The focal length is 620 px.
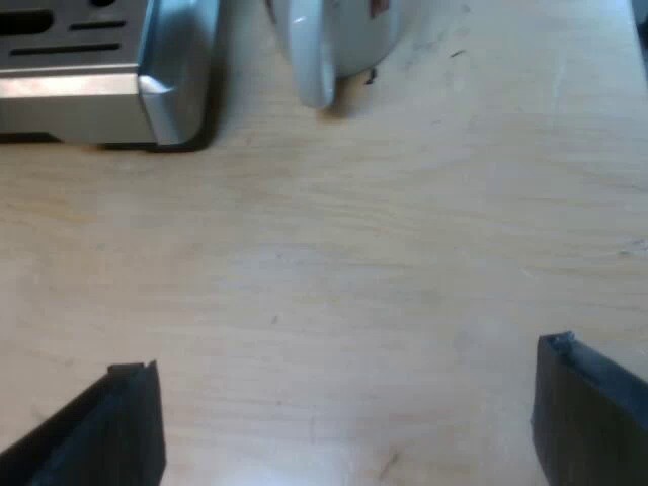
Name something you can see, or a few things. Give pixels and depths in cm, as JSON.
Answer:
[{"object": "mug", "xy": [344, 35], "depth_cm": 35.6}]

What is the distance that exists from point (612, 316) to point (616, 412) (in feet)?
0.851

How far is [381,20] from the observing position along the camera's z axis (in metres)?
0.364

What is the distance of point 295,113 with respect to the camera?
387 mm

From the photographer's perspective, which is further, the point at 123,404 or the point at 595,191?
the point at 595,191

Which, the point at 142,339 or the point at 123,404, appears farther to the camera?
the point at 142,339

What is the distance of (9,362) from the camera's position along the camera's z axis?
34.1 cm

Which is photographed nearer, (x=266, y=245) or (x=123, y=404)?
(x=123, y=404)

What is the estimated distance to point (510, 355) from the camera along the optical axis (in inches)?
12.39

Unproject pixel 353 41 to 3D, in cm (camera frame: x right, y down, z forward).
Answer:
(1.2, -12.5, 36.3)

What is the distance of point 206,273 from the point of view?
35.0 cm

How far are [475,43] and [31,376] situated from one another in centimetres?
32.7

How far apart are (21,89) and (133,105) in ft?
0.206

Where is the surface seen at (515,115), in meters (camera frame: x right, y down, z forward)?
(0.109, -0.082, 0.370)

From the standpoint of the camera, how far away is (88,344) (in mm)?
341

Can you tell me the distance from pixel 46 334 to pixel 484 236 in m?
0.248

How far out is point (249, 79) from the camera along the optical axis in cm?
40.1

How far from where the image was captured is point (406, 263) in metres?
0.340
